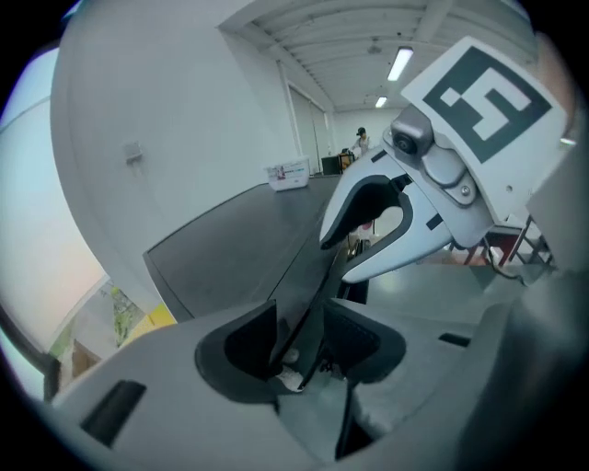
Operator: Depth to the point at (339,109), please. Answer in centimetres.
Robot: 366.6 cm
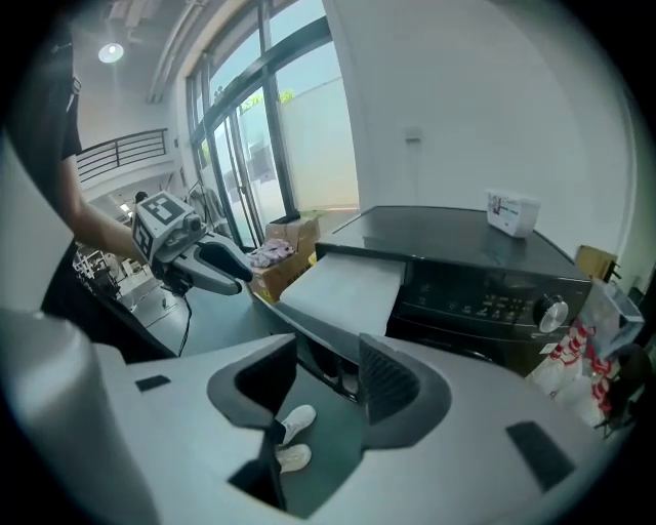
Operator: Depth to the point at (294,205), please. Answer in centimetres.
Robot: 174.7 cm
